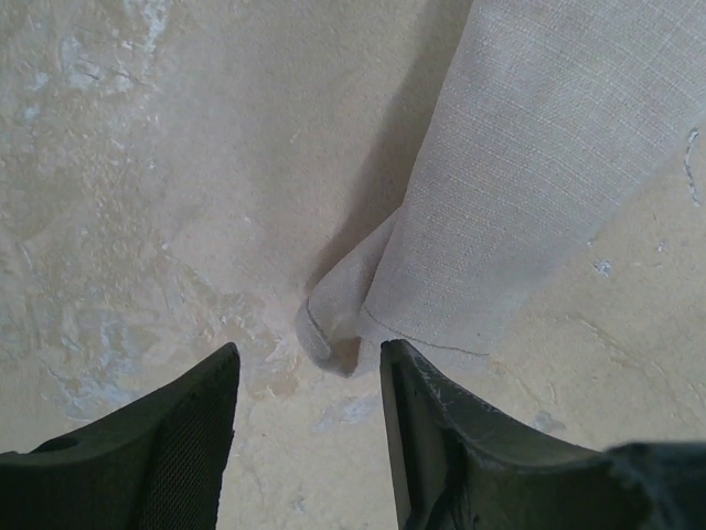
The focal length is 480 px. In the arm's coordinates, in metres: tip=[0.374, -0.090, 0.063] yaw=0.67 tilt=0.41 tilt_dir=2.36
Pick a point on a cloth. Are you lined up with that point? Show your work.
Cloth: pixel (587, 80)
Spot straight below the gripper: (326, 298)
Error right in the image ≈ 0.075 m
Error up in the image ≈ 0.078 m
Image right, in the arm's axes = (cos(yaw), sin(yaw)) = (cos(0.67), sin(0.67)) = (0.784, 0.621)
Image up, in the arm's axes = (-sin(yaw), cos(yaw)) = (-0.621, 0.784)
Move = error right * image right + error up * image up = 0.075 * (0.784, 0.621) + 0.078 * (-0.621, 0.784) = (0.010, 0.108) m
New position = tip + move = (0.374, -0.090) + (0.010, 0.108) = (0.384, 0.018) m
Length of the move = sqrt(0.010^2 + 0.108^2) = 0.108 m
Lined up (within 0.02 m)? 0.108 >= 0.02, so no
